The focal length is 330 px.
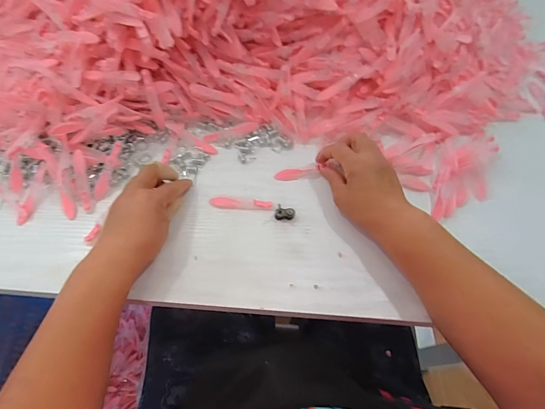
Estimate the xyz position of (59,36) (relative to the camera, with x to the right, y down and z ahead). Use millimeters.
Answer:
(-268, -211, 394)

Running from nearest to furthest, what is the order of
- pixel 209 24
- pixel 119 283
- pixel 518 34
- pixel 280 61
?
pixel 119 283, pixel 209 24, pixel 280 61, pixel 518 34

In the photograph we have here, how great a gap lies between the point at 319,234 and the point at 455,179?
0.616ft

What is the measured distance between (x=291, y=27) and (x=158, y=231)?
0.35 metres

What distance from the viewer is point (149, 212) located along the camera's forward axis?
13.47 inches

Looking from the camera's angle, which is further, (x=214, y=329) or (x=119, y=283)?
(x=214, y=329)

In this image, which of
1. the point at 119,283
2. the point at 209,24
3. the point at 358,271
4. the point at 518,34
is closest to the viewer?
the point at 119,283

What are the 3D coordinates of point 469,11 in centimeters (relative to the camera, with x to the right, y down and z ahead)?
(29.6, -29.2, 52.9)

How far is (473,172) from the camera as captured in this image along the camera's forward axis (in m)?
0.44

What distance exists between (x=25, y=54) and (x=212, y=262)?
1.258 ft

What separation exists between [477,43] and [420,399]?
1.691ft

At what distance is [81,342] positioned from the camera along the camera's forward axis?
275 mm

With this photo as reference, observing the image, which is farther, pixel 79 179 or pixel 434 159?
pixel 434 159

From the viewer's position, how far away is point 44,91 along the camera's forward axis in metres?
0.38

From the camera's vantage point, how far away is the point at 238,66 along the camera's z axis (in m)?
0.46

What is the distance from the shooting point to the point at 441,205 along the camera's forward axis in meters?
0.42

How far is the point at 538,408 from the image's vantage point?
27.0cm

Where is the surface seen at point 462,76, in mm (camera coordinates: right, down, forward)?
(265, -179, 489)

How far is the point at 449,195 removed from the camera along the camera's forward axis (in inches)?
16.80

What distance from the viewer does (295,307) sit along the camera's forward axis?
0.36 meters

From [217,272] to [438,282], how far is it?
226 millimetres

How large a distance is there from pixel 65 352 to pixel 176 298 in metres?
0.12
